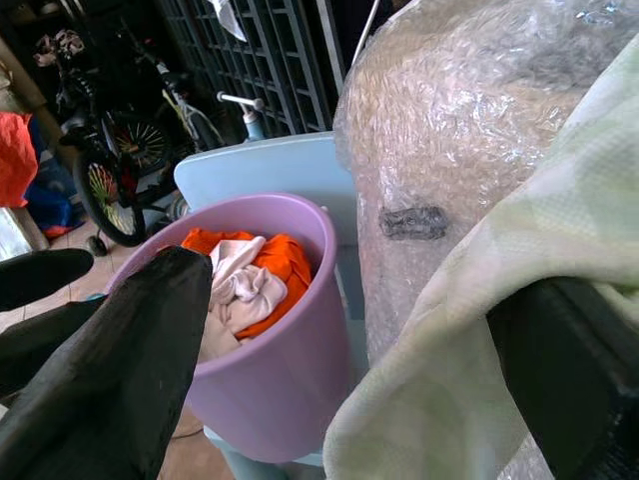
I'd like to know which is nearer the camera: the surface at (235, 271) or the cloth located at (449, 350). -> cloth located at (449, 350)
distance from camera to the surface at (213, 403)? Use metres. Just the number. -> 0.429
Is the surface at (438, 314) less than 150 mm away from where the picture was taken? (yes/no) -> Yes
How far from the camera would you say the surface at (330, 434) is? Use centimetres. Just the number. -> 9.7
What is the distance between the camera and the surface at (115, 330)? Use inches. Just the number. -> 2.5
